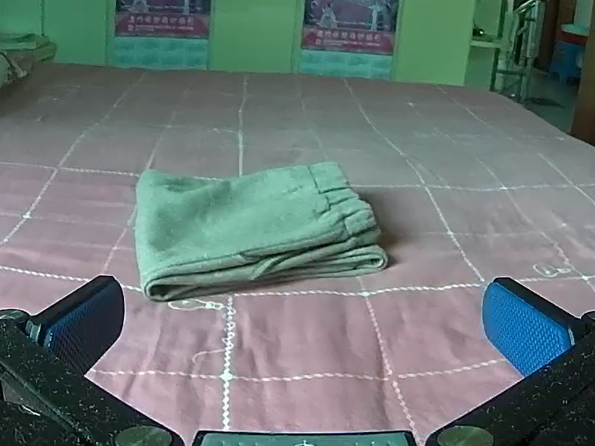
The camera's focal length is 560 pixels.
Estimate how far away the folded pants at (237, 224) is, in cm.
68.2
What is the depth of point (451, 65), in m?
2.34
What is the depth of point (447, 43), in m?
2.30
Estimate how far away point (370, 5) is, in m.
2.20
